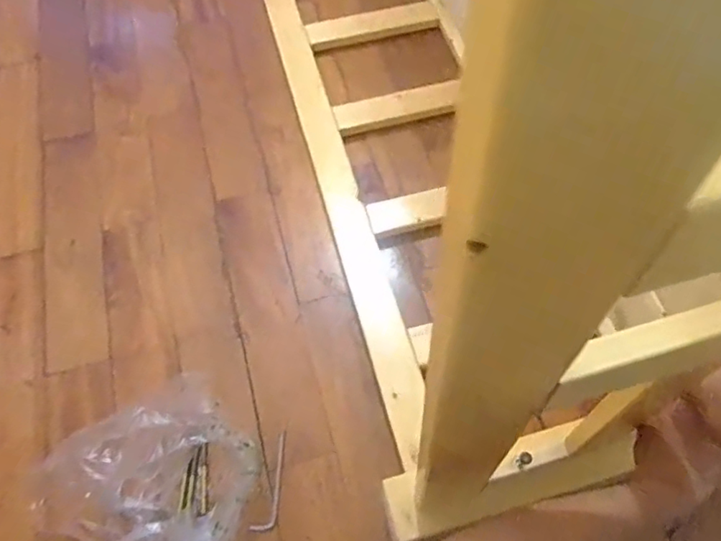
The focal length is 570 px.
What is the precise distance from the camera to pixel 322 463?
2.354ft

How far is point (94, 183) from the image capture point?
95.6 cm

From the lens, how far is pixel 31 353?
826 millimetres

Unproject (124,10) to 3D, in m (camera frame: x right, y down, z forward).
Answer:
(-0.454, -0.500, 1.161)

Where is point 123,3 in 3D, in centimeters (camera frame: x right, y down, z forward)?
(-45.8, -51.6, 116.9)

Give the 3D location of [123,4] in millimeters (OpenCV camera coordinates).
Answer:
(-461, -515, 1172)

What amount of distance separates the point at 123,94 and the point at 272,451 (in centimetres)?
69.3

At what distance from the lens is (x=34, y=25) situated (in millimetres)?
1148

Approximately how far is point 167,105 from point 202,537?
72.0 centimetres

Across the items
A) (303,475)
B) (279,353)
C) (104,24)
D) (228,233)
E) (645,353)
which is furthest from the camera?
(104,24)

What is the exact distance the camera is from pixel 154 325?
82.0 centimetres

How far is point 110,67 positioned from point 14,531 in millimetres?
780

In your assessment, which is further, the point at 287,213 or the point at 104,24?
the point at 104,24

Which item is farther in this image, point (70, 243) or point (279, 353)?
point (70, 243)

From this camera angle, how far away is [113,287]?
864mm

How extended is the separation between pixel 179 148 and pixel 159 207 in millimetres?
118

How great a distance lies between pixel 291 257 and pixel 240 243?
0.265 feet

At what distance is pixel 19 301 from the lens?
0.863 meters

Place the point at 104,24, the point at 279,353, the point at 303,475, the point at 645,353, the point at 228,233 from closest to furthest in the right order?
the point at 645,353
the point at 303,475
the point at 279,353
the point at 228,233
the point at 104,24

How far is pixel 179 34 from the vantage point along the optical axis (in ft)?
3.713

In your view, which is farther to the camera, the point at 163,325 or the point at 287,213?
the point at 287,213

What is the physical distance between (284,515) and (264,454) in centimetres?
7.8

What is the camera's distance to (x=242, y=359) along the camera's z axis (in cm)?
77.9
